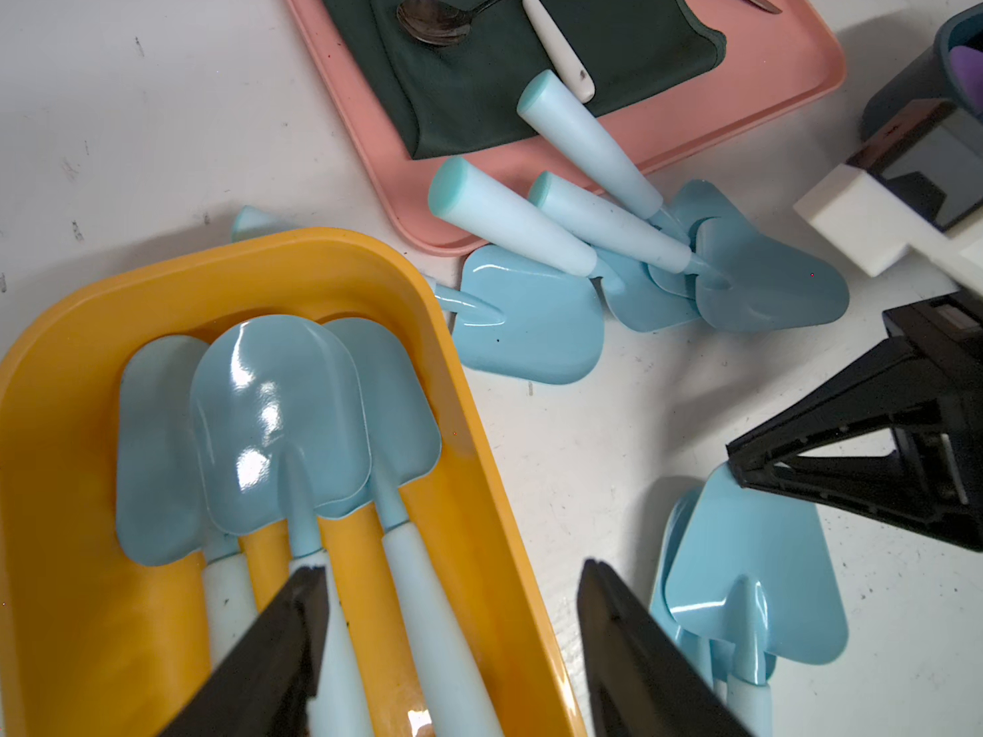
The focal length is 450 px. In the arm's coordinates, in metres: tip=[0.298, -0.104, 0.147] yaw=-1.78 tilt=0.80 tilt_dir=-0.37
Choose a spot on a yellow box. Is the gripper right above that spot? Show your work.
Yellow box: pixel (30, 366)
Where the gripper would land: (415, 531)
Gap right in the picture: about -0.142 m
Gap up in the picture: about 0.056 m
Picture right, in the arm's axes = (cos(yaw), sin(yaw)) = (cos(-1.78), sin(-1.78)) = (-0.208, -0.978)
Picture up, in the arm's axes = (-sin(yaw), cos(yaw)) = (0.978, -0.208)
Move = gap right * picture right + gap up * picture up = -0.142 * (-0.208, -0.978) + 0.056 * (0.978, -0.208) = (0.084, 0.127) m
Target = tip + move = (0.298, -0.104) + (0.084, 0.127) = (0.382, 0.023) m
Distance to move = sqrt(0.084^2 + 0.127^2) = 0.152 m
Lined up (within 0.02 m)? 0.152 >= 0.02, so no
